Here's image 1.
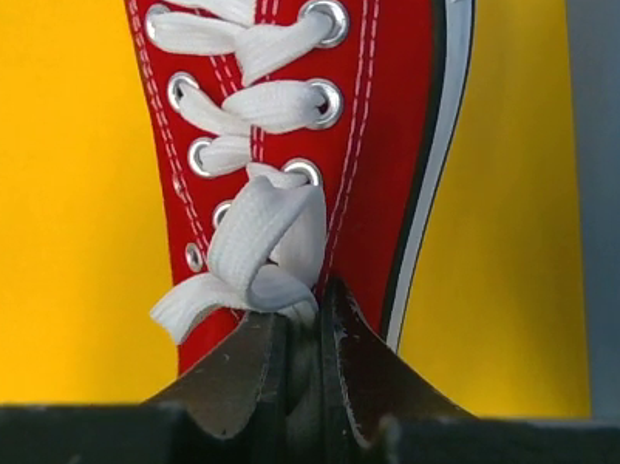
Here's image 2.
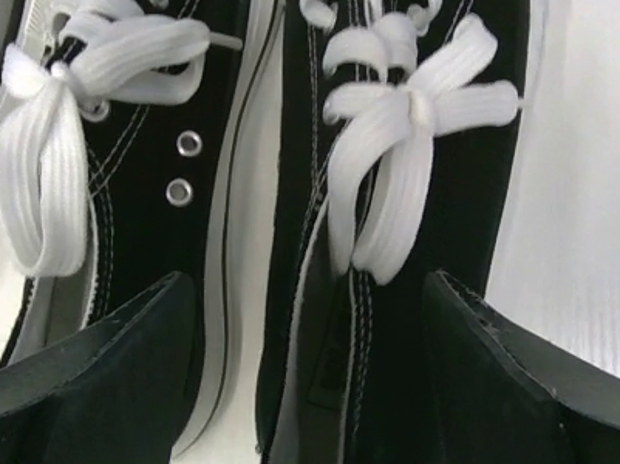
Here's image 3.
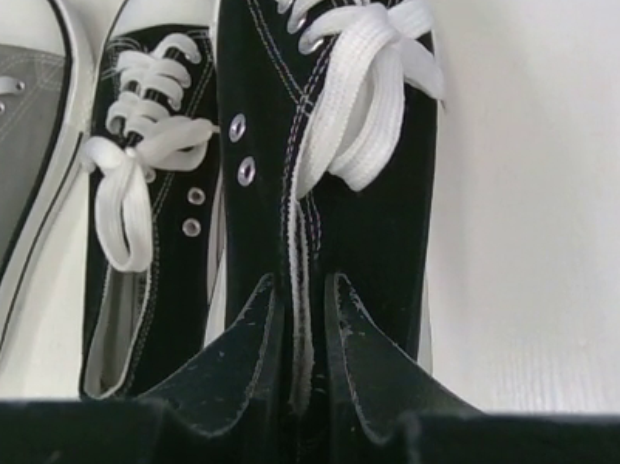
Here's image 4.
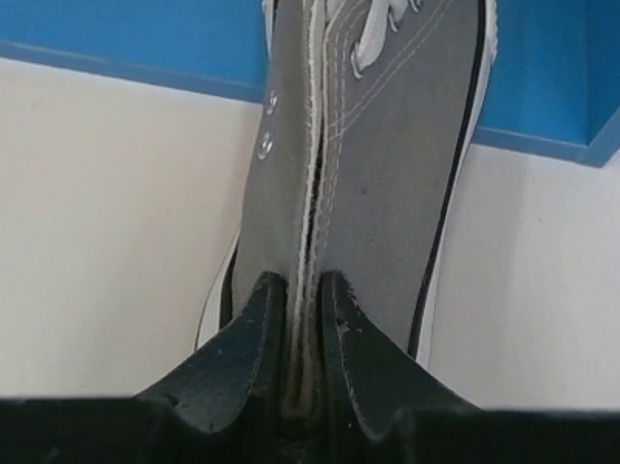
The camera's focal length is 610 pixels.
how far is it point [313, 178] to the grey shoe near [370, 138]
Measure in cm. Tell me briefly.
I'd say 2.2 cm.
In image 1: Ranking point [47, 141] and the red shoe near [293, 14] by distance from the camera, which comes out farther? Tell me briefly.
Point [47, 141] lies farther out.
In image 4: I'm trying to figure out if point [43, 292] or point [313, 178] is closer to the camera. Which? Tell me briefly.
It's point [313, 178].
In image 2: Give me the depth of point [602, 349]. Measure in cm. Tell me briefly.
It's about 18.9 cm away.
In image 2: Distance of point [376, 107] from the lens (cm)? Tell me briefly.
13.5 cm.
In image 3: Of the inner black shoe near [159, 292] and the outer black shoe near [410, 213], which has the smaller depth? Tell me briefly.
That would be the outer black shoe.
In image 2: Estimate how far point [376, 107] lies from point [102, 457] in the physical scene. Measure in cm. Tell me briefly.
About 8.8 cm.
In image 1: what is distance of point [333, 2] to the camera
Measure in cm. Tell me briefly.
Roughly 11.7 cm.
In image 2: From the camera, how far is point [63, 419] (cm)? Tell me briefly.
Around 7.5 cm.
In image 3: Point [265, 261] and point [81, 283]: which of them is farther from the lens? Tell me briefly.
Point [81, 283] is the more distant one.
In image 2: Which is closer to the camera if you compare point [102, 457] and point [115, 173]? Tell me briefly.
Point [102, 457] is the nearer one.
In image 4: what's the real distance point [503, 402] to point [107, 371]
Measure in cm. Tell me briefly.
roughly 14.1 cm
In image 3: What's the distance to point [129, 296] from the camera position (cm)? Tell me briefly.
Looks like 25.0 cm.
